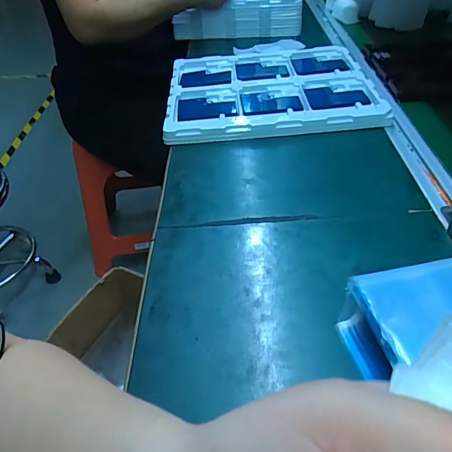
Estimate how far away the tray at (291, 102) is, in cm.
67.1
